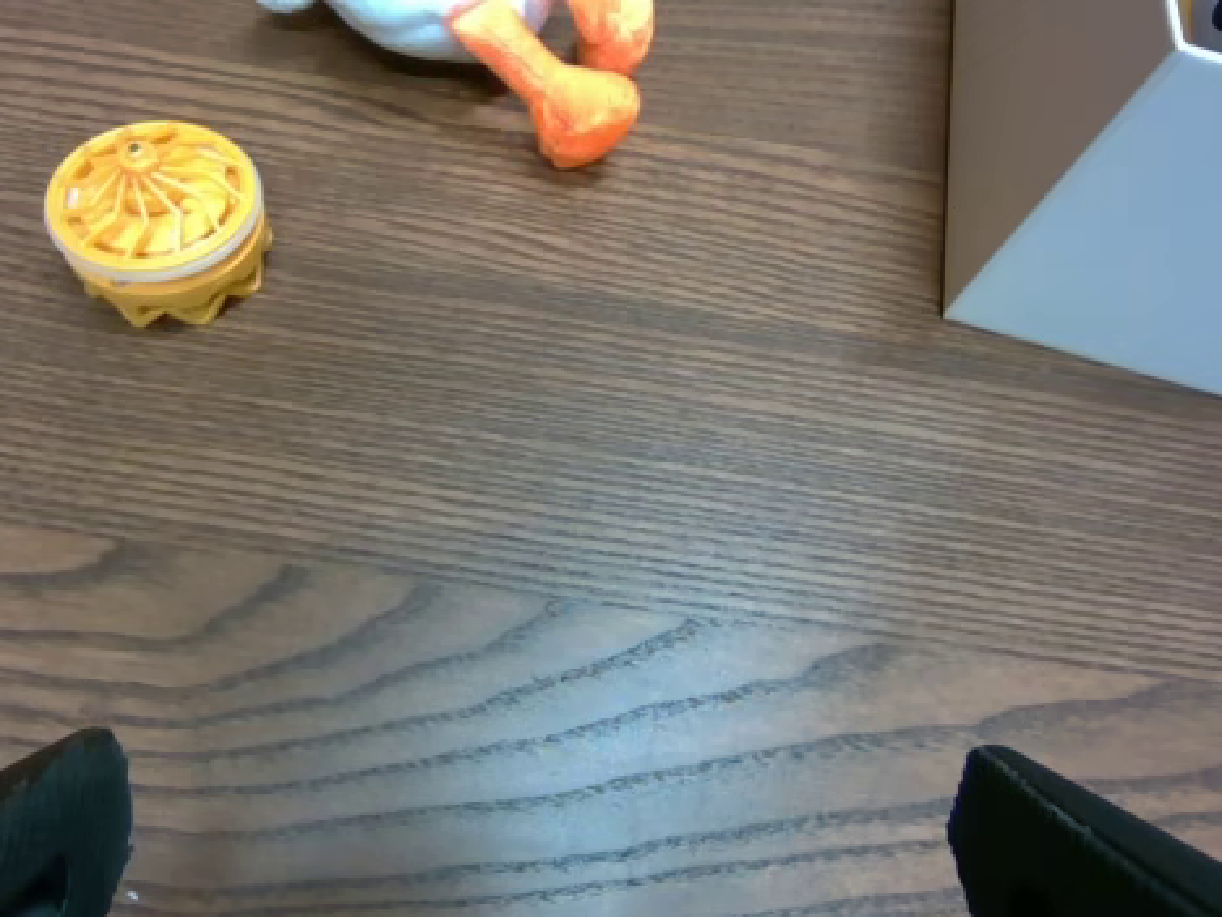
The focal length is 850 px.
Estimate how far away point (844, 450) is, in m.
0.23
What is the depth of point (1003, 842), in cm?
8.5
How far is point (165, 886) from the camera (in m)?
0.16
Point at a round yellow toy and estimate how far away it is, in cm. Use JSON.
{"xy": [157, 223], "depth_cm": 20.2}
